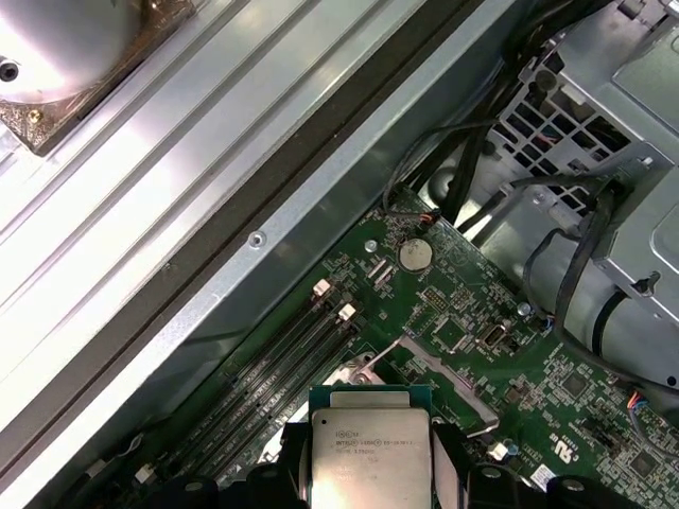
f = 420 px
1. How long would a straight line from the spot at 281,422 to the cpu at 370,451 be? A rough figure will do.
Looks like 12 cm.
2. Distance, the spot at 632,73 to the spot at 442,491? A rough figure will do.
Estimated: 19 cm.
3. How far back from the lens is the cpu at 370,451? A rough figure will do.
Maybe 15 cm.
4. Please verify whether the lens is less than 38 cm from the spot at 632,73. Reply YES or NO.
YES
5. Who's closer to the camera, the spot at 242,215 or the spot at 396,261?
The spot at 242,215 is nearer the lens.
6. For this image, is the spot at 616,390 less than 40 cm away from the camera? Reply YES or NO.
YES
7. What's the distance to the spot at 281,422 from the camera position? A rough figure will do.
Its depth is about 25 cm.
